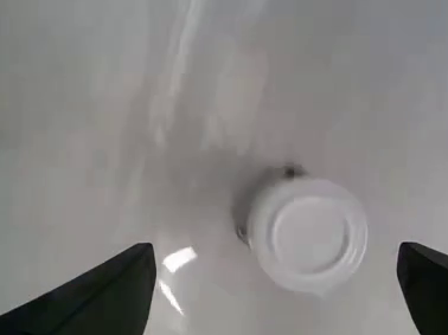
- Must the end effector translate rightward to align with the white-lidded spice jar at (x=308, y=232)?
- yes
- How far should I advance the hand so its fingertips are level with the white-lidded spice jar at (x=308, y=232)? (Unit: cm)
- 3.5 cm
